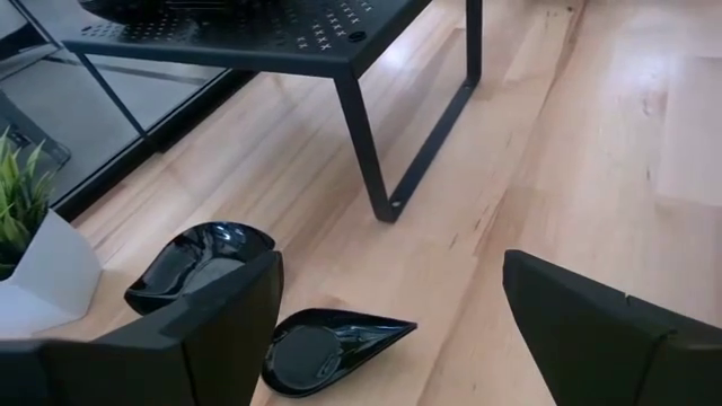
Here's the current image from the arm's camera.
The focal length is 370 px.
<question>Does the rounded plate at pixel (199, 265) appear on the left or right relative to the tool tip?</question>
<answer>Left</answer>
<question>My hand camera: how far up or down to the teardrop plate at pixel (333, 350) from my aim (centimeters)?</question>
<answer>10.0 centimetres down</answer>
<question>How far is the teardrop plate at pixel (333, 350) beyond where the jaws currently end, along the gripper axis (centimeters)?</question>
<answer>7.9 centimetres</answer>
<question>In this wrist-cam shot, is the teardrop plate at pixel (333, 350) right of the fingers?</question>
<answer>No</answer>
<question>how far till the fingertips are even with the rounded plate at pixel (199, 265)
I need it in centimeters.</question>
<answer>14.4 centimetres</answer>
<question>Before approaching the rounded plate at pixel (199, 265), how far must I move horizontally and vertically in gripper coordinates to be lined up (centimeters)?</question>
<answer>13.4 centimetres left, then 7.9 centimetres down</answer>
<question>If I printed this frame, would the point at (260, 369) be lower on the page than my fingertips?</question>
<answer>Yes</answer>
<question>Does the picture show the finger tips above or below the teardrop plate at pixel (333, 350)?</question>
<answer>Above</answer>
